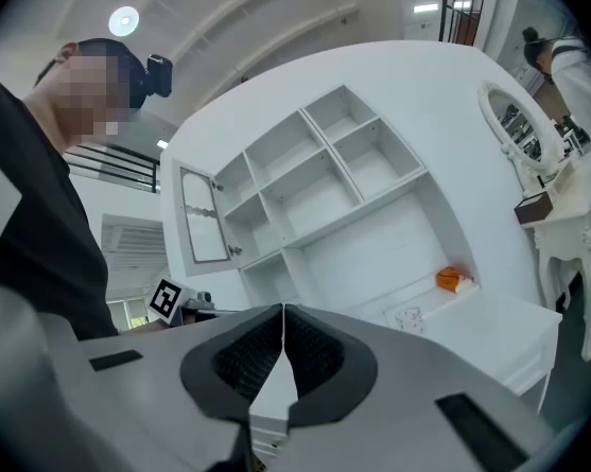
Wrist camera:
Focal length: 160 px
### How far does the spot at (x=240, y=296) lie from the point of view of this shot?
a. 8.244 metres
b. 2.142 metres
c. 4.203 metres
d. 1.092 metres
d

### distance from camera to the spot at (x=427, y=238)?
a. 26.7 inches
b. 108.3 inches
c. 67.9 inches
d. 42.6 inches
a

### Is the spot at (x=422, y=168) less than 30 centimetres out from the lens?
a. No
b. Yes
a

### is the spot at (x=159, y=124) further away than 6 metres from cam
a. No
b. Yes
a

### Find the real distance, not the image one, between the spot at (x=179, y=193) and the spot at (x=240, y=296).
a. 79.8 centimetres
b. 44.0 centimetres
a

